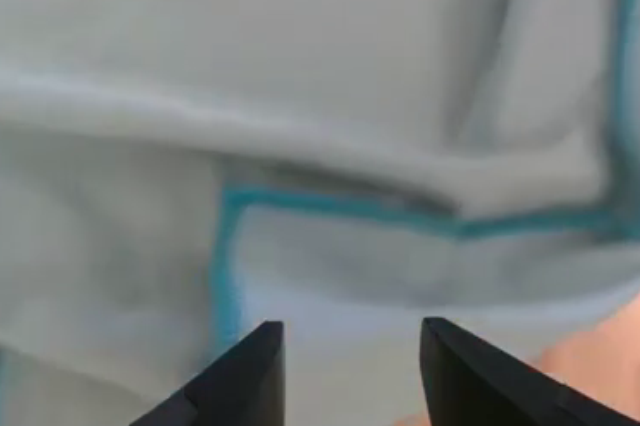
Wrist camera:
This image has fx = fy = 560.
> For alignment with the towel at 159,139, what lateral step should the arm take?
Best guess: 5.5 centimeters left.
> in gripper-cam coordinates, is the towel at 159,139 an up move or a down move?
Up.
